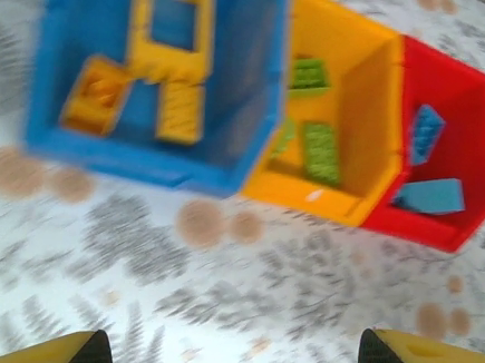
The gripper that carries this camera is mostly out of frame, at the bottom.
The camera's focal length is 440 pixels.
**Relative to the gripper, where exactly is the yellow bin @ (360, 51): left/right, above/below, ahead/behind?
a: right by 12.6 cm, up by 1.2 cm and forward by 36.5 cm
b: left by 12.6 cm, up by 1.2 cm and forward by 36.5 cm**
a: right by 12.6 cm, up by 1.2 cm and forward by 36.5 cm

**What is the depth gap between the gripper fingertips and the small green brick @ (318, 135), along the approach direction only?
a: 15.1 cm
b: 72.1 cm
c: 6.9 cm
d: 33.0 cm**
d: 33.0 cm

**Where is the small green brick @ (318, 135) left-right relative to the gripper fingers, and how far?
a: left by 8.5 cm
b: right by 8.5 cm**
b: right by 8.5 cm

